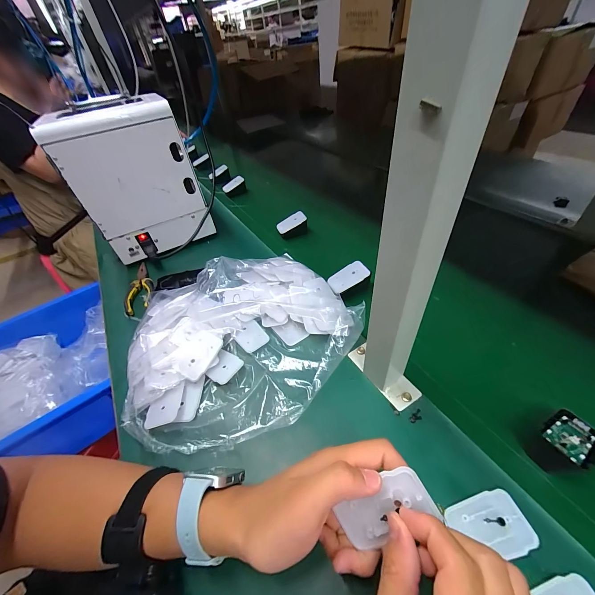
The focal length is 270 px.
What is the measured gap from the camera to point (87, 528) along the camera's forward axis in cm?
25.6

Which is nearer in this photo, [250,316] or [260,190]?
[250,316]

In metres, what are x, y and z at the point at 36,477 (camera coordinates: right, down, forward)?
(-0.251, 0.173, 0.263)

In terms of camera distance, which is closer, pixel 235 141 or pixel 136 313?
pixel 136 313

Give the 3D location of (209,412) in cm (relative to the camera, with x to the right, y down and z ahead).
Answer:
(-11.3, 14.6, 34.9)

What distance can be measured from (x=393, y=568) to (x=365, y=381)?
0.206 metres

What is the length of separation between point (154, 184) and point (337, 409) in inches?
20.60

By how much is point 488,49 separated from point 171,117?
20.00 inches

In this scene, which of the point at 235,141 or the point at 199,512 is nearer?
the point at 199,512

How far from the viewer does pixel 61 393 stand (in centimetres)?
61.8

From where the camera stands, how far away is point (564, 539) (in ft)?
0.785

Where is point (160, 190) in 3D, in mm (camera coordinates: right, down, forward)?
(-273, -212, 542)

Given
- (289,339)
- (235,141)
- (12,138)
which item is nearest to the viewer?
(289,339)

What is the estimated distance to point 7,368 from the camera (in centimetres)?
65.2

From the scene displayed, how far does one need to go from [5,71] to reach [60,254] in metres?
0.628

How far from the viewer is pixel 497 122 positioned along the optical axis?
1254mm

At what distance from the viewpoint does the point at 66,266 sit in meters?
1.210

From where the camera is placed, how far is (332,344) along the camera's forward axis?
1.164 feet

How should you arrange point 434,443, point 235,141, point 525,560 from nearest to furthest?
point 525,560
point 434,443
point 235,141

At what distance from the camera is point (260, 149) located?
1.692m

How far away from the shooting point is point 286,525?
0.554ft

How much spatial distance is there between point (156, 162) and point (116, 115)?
0.276ft

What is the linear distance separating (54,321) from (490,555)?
999 millimetres
